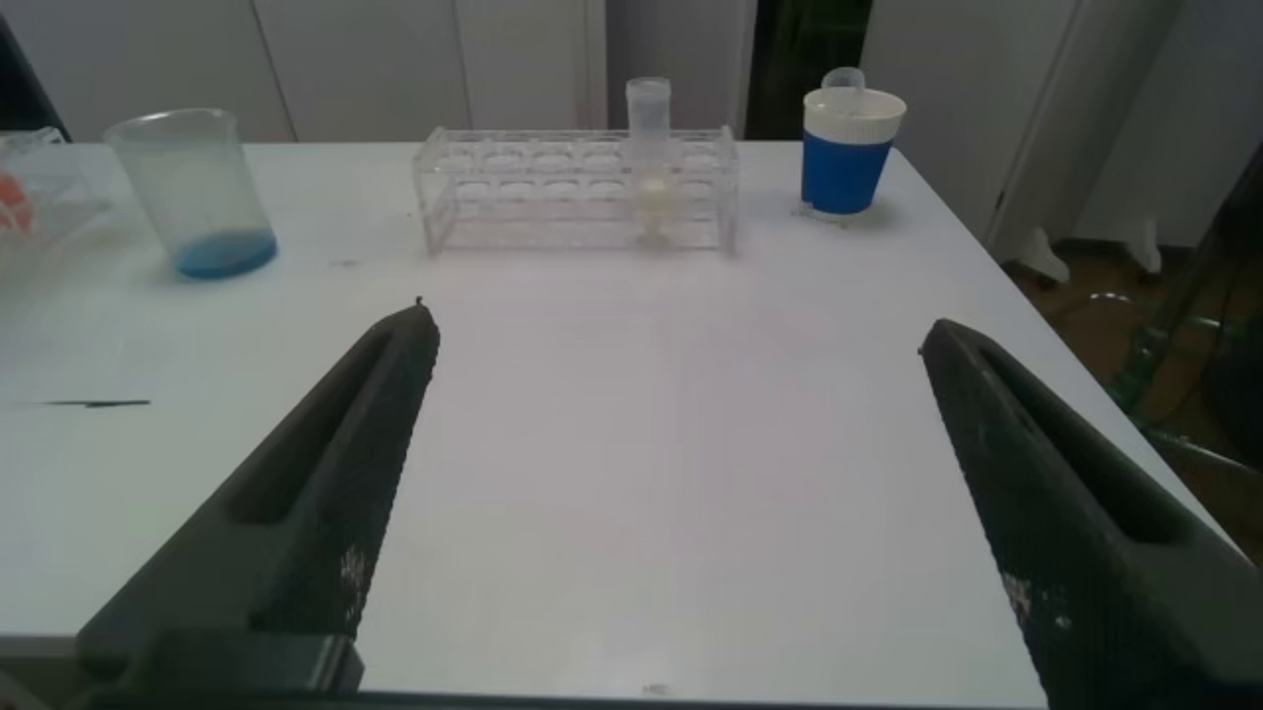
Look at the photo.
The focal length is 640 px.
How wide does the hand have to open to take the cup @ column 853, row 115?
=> It measures about 6.8cm.
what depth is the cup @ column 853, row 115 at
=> Around 50.1cm.
